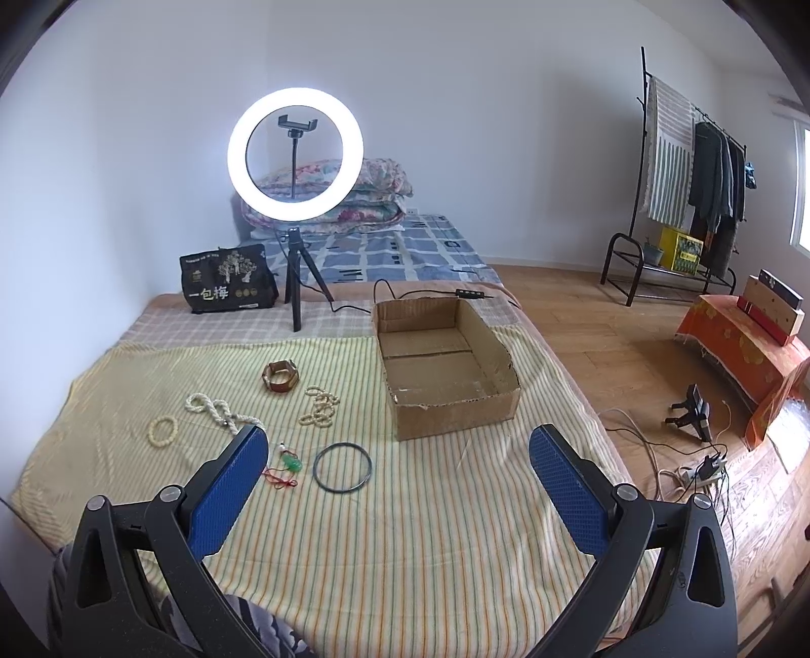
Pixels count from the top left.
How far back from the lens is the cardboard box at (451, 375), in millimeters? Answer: About 466 millimeters from the camera.
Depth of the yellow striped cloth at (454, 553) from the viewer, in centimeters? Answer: Maybe 24.5 centimeters.
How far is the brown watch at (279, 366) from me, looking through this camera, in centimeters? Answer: 47.3 centimeters.
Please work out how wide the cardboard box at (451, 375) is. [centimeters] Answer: Somewhere near 18.2 centimeters.
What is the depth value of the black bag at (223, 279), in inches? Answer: Its depth is about 24.4 inches.
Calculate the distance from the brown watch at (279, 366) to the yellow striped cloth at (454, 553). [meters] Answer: Approximately 0.371 meters.
